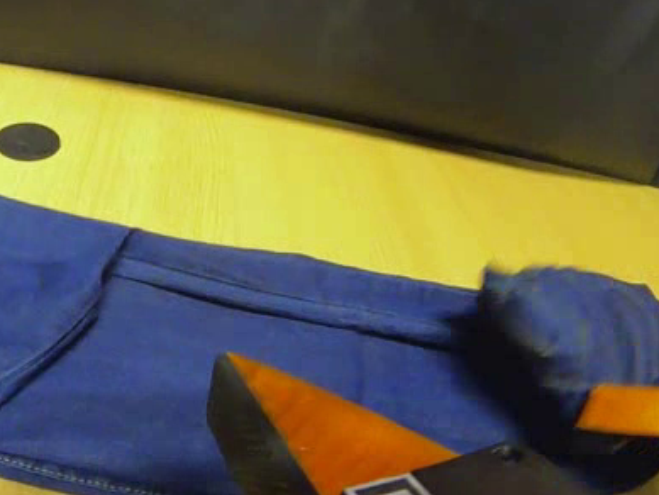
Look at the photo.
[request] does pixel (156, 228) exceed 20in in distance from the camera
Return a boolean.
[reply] False
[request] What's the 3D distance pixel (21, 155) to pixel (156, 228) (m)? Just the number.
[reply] 0.12
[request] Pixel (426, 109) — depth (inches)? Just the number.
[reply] 20
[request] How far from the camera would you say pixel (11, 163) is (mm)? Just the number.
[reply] 314
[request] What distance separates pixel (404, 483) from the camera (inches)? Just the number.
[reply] 4
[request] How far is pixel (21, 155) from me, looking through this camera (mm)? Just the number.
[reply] 324
